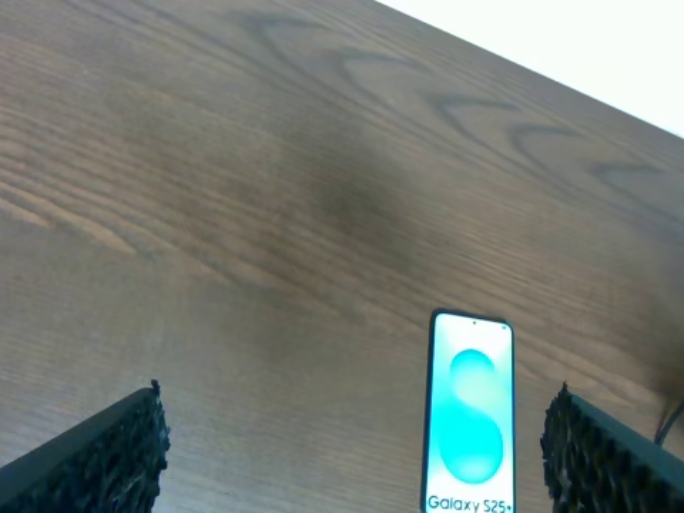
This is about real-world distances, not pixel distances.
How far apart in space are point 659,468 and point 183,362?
311 millimetres

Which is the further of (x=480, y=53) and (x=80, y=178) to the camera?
(x=480, y=53)

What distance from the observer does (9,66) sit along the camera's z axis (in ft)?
1.214

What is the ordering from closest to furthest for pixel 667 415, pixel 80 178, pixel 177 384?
pixel 177 384 → pixel 80 178 → pixel 667 415

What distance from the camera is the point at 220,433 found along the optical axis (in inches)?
12.57

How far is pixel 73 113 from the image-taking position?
0.370 metres

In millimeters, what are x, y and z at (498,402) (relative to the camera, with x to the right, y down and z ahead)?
(127, 119, 369)

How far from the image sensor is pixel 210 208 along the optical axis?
37.2cm

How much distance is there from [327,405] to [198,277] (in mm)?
135

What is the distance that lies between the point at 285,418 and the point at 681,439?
0.367 meters

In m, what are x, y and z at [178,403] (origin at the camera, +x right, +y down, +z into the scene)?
(-0.111, 0.101, 0.319)

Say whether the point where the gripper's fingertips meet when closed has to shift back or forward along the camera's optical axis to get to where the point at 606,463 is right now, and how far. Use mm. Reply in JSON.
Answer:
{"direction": "back", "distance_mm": 19}

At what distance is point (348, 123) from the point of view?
0.434 m

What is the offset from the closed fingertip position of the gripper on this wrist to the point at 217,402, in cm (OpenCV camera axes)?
(-9.0, 6.8, 23.0)

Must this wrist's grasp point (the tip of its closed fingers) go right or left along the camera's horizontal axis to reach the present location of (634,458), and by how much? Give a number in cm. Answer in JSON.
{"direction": "right", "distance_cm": 4.2}

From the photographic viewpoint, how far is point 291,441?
329mm

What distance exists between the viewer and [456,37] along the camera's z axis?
1.677 ft

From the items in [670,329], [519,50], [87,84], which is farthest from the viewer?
[519,50]

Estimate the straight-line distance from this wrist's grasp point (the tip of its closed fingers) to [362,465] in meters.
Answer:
0.268

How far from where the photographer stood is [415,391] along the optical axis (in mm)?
364

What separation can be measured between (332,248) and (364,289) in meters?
0.043

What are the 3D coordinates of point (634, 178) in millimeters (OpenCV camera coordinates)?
(334, -89, 511)

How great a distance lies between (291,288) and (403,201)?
13.3 centimetres

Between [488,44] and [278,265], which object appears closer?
[278,265]

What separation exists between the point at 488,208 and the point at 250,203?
22.5cm

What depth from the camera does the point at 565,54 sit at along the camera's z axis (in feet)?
1.634

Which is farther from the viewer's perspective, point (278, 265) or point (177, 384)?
point (278, 265)
